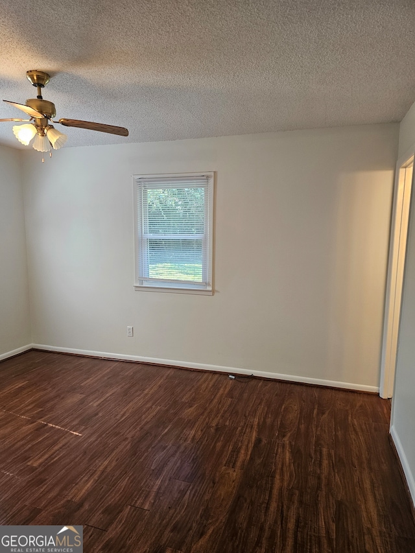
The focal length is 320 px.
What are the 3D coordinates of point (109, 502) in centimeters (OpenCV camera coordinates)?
(-56, 128, 182)

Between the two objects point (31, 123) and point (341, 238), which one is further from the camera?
point (341, 238)

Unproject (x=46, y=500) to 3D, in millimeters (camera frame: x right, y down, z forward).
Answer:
(-911, 1269, 1817)

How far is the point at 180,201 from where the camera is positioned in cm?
351

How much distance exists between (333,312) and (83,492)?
8.28 ft

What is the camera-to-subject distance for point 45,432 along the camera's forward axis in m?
2.46

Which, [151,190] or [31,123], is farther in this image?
[151,190]

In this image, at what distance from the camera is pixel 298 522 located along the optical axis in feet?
5.60

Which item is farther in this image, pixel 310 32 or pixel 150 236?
pixel 150 236

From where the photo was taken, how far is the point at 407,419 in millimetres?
2053

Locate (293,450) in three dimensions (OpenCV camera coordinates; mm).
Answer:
(609, 1233, 2279)

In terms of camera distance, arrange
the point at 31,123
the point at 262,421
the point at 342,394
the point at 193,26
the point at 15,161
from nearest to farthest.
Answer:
1. the point at 193,26
2. the point at 31,123
3. the point at 262,421
4. the point at 342,394
5. the point at 15,161

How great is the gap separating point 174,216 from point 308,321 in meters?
1.81

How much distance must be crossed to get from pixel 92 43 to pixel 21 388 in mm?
3036

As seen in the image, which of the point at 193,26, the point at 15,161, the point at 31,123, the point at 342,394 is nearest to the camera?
the point at 193,26

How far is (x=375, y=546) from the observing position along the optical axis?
1.58 metres

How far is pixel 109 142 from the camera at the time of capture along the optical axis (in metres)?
3.58

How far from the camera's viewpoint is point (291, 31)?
5.04 ft

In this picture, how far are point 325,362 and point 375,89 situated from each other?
94.1 inches

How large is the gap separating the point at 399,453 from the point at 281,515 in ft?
3.29

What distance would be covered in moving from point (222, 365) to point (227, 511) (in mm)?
1836

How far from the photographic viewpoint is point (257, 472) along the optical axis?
81.4 inches

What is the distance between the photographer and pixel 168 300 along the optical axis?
3693 mm
